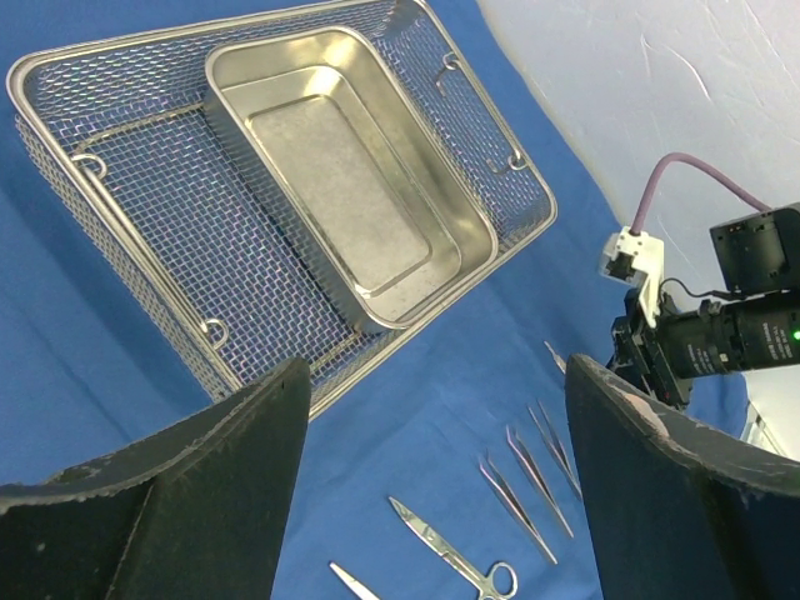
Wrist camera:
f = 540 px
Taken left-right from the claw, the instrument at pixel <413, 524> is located 19 millimeters left.
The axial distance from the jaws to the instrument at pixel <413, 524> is 46 millimeters.
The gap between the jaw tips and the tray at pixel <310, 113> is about 371 millimeters.
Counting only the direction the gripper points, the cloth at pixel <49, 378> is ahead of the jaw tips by 79 millimeters.
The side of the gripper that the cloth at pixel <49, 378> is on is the left.
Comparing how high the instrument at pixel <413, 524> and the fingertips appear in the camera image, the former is lower.
